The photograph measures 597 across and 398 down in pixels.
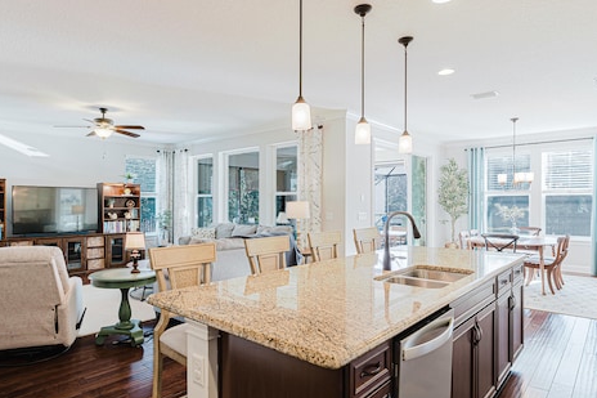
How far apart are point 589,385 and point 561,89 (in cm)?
338

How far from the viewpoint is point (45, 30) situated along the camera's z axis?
2896 millimetres

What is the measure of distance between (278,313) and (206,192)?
7131 millimetres

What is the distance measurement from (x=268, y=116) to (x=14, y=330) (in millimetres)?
4439

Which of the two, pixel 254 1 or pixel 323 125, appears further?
pixel 323 125

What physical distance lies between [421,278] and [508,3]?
1922 millimetres

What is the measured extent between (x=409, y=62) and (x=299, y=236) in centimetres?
317

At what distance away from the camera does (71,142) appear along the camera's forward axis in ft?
24.0

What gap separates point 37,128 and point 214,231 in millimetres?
3684

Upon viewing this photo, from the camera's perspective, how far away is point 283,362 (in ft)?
4.32

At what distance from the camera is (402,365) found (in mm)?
1456

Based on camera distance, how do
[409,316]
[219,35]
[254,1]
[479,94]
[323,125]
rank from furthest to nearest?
1. [323,125]
2. [479,94]
3. [219,35]
4. [254,1]
5. [409,316]

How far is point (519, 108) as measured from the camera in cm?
583

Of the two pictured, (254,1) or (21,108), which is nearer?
(254,1)

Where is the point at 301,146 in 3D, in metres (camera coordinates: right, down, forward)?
(0.03, -0.84, 6.29)

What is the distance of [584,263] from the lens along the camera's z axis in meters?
7.63

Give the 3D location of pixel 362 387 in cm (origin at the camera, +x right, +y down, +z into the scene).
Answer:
(20, 61, 126)

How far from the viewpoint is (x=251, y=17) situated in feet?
9.28

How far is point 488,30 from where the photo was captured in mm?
3191

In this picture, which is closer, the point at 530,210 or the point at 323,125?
the point at 323,125

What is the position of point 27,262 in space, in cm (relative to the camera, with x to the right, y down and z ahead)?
(-211, 49, 281)

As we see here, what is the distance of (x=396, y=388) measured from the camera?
1443 millimetres

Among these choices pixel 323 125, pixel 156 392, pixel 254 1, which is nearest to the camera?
pixel 156 392
